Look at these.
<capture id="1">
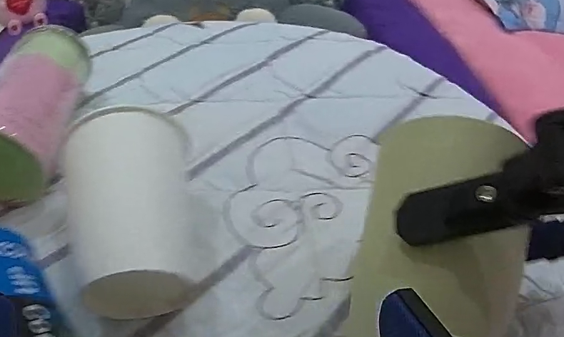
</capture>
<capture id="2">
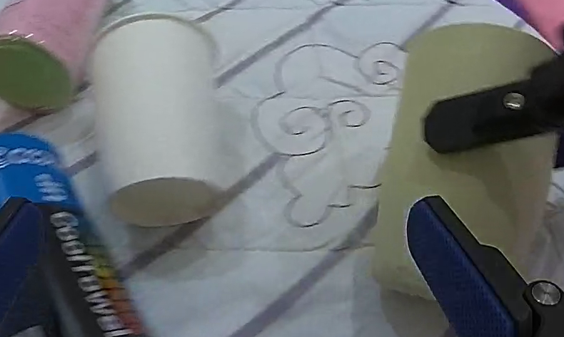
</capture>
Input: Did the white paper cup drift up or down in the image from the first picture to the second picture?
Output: Up
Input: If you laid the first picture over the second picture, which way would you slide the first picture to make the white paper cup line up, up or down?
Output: Up
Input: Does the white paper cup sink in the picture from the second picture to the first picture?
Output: Yes
